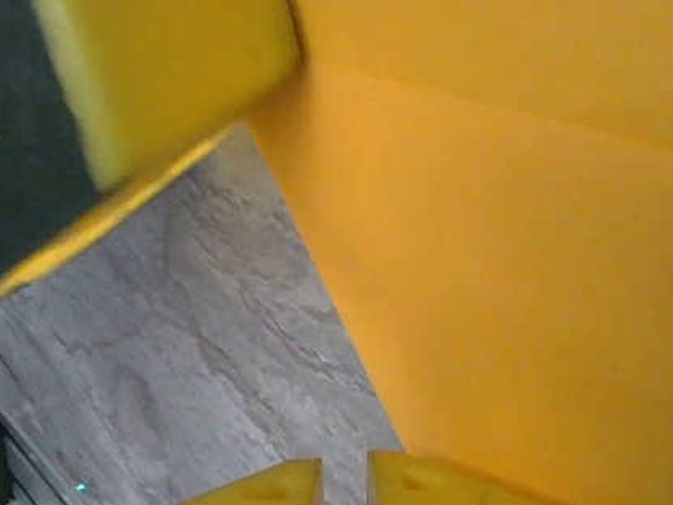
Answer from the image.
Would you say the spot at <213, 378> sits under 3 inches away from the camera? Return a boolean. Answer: False
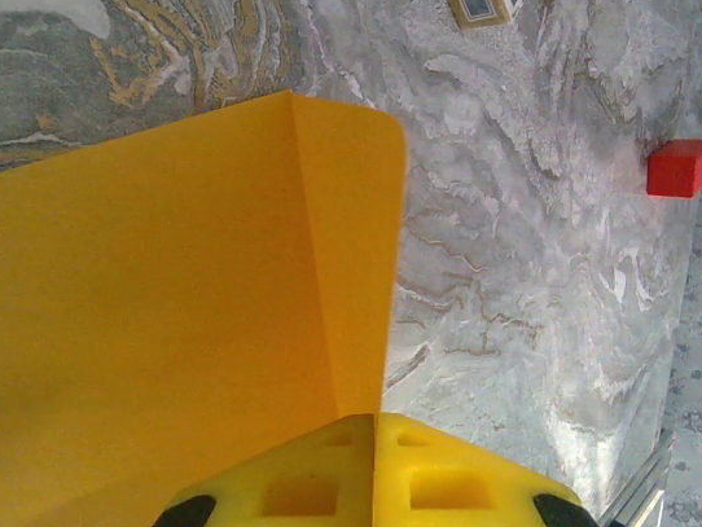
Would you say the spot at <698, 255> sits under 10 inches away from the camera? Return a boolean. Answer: False
